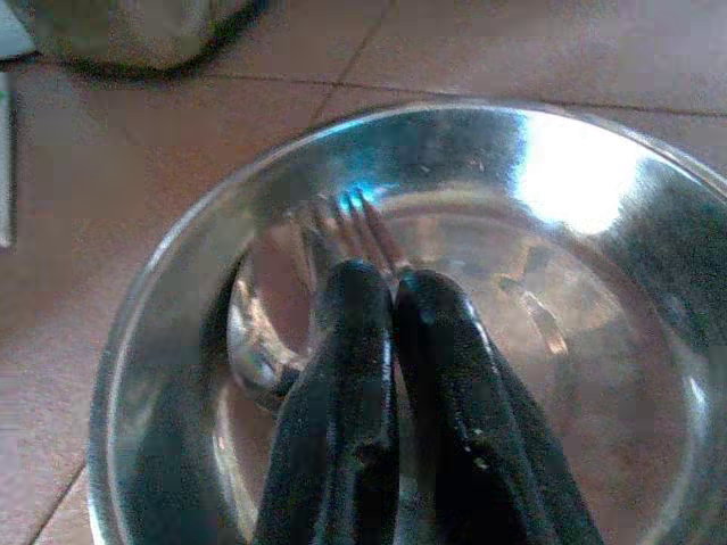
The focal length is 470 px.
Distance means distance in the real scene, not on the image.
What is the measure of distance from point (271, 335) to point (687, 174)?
0.125 metres

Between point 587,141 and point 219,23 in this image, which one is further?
point 219,23

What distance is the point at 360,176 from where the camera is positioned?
160mm

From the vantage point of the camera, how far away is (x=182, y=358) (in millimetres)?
131

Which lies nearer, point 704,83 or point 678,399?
point 678,399

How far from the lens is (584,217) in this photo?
14.8 centimetres

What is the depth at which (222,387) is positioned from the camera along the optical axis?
13.5 cm

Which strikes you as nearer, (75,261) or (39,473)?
(39,473)

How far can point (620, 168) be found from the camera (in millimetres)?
137

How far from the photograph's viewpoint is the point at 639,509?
0.356 ft

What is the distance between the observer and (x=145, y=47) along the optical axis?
8.72 inches

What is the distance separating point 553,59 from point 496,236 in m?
0.108

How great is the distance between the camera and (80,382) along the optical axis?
6.07 inches

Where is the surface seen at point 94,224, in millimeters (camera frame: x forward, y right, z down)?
(199, -116, -21)

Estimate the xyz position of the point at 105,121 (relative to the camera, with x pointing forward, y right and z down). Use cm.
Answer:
(24.2, -13.6, -8.0)

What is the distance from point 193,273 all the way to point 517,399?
0.106m

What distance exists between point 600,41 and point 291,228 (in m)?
0.171

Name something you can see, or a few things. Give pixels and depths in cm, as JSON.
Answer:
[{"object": "fork", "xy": [352, 226], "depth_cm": 14.9}, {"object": "spoon", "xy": [265, 330], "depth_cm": 13.2}, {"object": "bowl", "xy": [455, 204], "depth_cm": 15.9}]
